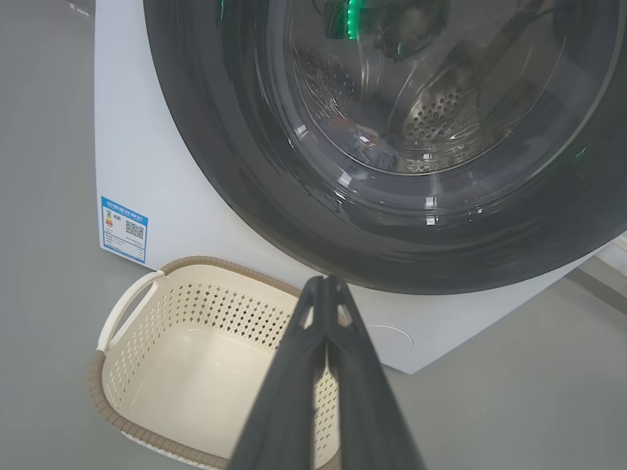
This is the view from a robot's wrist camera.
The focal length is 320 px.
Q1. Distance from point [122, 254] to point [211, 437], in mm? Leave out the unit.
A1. 291

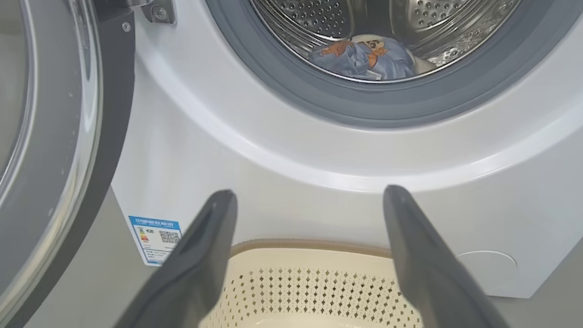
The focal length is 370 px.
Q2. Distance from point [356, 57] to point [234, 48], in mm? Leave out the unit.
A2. 181

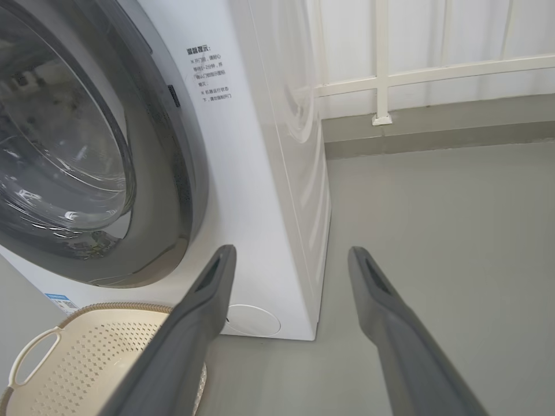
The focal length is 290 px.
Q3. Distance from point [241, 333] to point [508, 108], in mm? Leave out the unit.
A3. 1052

